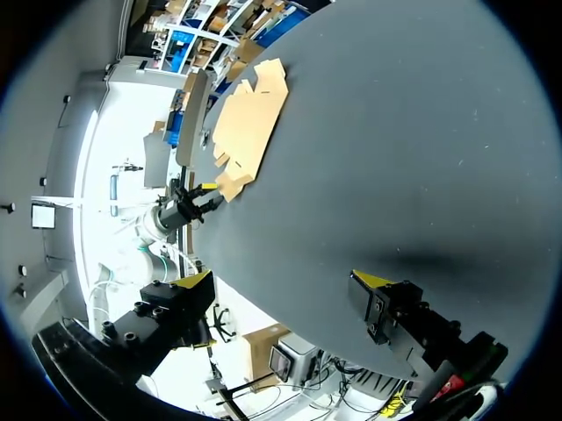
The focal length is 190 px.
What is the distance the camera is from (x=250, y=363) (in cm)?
100.3

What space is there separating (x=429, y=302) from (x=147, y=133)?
12.599 ft

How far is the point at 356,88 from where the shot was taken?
0.647 ft

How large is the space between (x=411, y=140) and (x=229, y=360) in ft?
12.22

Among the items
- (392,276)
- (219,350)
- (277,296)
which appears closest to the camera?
(392,276)

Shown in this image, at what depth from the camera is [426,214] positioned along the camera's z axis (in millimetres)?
139

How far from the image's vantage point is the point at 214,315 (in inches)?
96.01

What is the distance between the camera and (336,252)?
0.22 m

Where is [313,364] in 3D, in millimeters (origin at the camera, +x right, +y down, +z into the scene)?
(190, 979, 868)

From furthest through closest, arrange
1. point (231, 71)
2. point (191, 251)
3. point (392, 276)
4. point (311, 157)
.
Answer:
point (231, 71), point (191, 251), point (311, 157), point (392, 276)

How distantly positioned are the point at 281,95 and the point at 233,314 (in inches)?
102.04

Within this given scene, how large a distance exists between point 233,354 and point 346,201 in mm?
3251

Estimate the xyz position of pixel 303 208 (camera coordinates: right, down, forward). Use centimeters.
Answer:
(2.9, -0.4, 26.8)

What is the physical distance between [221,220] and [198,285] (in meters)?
0.44

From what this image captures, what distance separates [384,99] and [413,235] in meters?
0.16

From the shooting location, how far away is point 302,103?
10.93 inches

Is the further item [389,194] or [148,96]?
[148,96]

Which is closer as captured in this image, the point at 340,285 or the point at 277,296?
the point at 340,285

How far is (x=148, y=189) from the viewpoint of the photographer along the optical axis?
256.0cm

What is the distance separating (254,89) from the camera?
1.355ft

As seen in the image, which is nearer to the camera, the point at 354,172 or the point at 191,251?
the point at 354,172

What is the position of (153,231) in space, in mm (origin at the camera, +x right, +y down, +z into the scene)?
(-364, 59, 424)

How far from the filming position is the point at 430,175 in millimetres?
136
